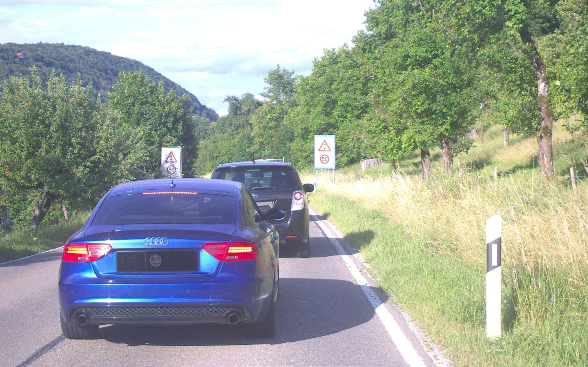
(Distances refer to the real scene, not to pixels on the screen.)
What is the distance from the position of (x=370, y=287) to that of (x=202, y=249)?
17.9 feet

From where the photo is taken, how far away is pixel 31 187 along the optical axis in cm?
4084

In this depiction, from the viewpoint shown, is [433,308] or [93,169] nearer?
[433,308]

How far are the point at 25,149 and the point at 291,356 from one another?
109 ft

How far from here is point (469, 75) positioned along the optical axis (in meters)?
35.3

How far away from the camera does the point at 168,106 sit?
71008 millimetres

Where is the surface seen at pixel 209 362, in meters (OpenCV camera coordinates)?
(-0.64, 1.41, 8.13)

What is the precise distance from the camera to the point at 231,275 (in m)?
8.09

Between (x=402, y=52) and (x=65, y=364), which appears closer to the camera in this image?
(x=65, y=364)

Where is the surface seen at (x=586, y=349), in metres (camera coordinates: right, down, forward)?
(2.12, 1.22, 7.57)

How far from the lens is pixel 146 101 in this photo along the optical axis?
232 ft

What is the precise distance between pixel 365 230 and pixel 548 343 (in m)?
15.0

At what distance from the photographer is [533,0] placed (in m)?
22.0

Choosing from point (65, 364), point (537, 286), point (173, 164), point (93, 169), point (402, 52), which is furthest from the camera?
point (173, 164)

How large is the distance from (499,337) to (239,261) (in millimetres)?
2379

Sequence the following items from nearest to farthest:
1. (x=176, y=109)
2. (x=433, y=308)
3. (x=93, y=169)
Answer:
1. (x=433, y=308)
2. (x=93, y=169)
3. (x=176, y=109)

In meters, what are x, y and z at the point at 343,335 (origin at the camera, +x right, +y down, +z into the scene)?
(0.46, 1.40, 9.47)

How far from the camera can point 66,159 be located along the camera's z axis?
40.2 meters

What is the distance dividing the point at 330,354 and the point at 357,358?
0.26 meters

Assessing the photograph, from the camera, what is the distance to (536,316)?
30.3ft

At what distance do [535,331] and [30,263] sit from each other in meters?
11.1

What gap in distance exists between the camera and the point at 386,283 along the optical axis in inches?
544
